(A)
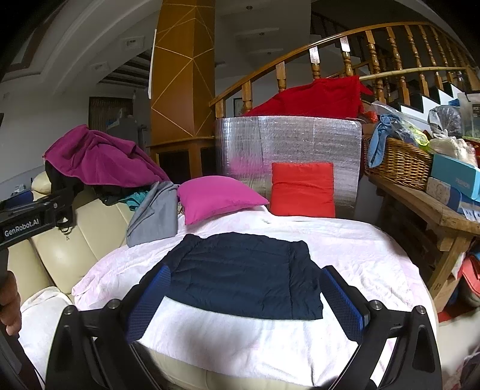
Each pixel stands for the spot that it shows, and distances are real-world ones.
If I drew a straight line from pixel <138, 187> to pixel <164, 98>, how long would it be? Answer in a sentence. It comes to 67.7 cm.
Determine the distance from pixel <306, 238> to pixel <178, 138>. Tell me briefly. Somewhere around 97.7 cm.
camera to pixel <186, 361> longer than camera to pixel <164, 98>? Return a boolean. false
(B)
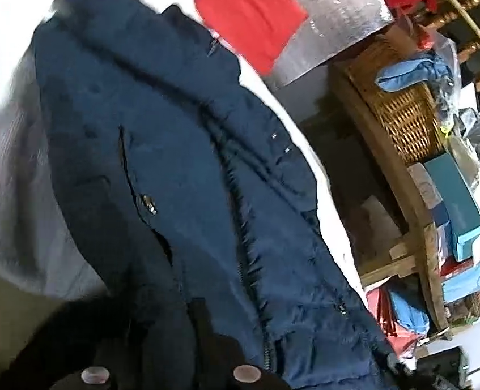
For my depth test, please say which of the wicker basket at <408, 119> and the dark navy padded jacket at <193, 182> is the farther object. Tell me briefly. The wicker basket, I'd say.
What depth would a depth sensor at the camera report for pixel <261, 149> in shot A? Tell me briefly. Close to 118.5 cm.
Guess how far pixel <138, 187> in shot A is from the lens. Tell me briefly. Depth: 85.7 cm.
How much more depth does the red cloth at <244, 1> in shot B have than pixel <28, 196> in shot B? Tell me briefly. Just about 80.2 cm.
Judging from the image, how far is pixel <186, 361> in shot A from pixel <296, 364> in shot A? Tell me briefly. About 22.9 cm apart.
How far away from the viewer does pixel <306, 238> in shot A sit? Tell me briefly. About 72.8 cm from the camera.
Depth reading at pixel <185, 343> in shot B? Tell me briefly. About 9.1 cm from the camera.
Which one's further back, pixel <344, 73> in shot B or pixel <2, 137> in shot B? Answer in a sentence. Pixel <344, 73> in shot B lies farther out.
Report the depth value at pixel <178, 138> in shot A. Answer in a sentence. The depth is 109.3 cm.
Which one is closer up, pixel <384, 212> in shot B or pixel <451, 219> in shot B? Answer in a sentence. Pixel <451, 219> in shot B is closer to the camera.
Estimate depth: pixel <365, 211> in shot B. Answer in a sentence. The camera is 120.6 cm from pixel <365, 211> in shot B.
